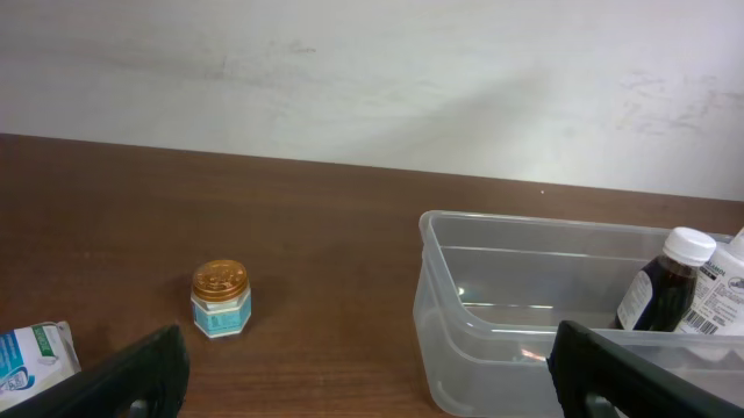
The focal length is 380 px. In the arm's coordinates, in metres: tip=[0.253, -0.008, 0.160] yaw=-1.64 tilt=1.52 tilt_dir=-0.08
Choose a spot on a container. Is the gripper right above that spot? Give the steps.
Container: pixel (520, 273)
Spot straight below the gripper: below the picture
Gap right in the picture ~ 0.156 m
Gap up in the picture ~ 0.210 m
Picture right, in the arm's axes = (cos(yaw), sin(yaw)) = (cos(-1.64), sin(-1.64)) = (-0.069, -0.998)
Picture up, in the arm's axes = (-sin(yaw), cos(yaw)) = (0.998, -0.069)
Move = gap right * picture right + gap up * picture up = 0.156 * (-0.069, -0.998) + 0.210 * (0.998, -0.069) = (0.199, -0.170) m
Target = tip + move = (0.253, -0.008) + (0.199, -0.170) = (0.452, -0.178) m
Distance to move = sqrt(0.199**2 + (-0.170)**2) = 0.262 m
Lined up (within 0.02 m)? 0.262 >= 0.02, so no
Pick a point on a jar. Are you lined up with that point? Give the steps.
Jar: pixel (221, 289)
Spot straight below the gripper: below the picture
Gap right in the picture ~ -0.094 m
Gap up in the picture ~ 0.146 m
Picture right, in the arm's axes = (cos(yaw), sin(yaw)) = (cos(-1.64), sin(-1.64)) = (-0.069, -0.998)
Picture up, in the arm's axes = (-sin(yaw), cos(yaw)) = (0.998, -0.069)
Move = gap right * picture right + gap up * picture up = -0.094 * (-0.069, -0.998) + 0.146 * (0.998, -0.069) = (0.152, 0.084) m
Target = tip + move = (0.253, -0.008) + (0.152, 0.084) = (0.405, 0.076) m
Distance to move = sqrt(0.152**2 + 0.084**2) = 0.174 m
Lined up (within 0.02 m)? 0.174 >= 0.02, so no
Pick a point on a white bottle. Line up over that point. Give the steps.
White bottle: pixel (714, 317)
Spot straight below the gripper: below the picture
Gap right in the picture ~ 0.319 m
Gap up in the picture ~ 0.172 m
Picture right, in the arm's axes = (cos(yaw), sin(yaw)) = (cos(-1.64), sin(-1.64)) = (-0.069, -0.998)
Picture up, in the arm's axes = (-sin(yaw), cos(yaw)) = (0.998, -0.069)
Move = gap right * picture right + gap up * picture up = 0.319 * (-0.069, -0.998) + 0.172 * (0.998, -0.069) = (0.150, -0.330) m
Target = tip + move = (0.253, -0.008) + (0.150, -0.330) = (0.403, -0.338) m
Distance to move = sqrt(0.150**2 + (-0.330)**2) = 0.362 m
Already lined up (within 0.02 m)? 0.362 >= 0.02, so no
